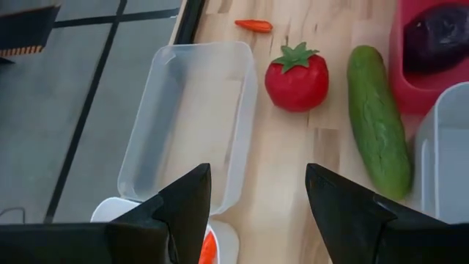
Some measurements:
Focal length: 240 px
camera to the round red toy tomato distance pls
233 mm

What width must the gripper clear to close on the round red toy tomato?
63 mm

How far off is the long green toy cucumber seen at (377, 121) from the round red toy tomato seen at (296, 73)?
87 mm

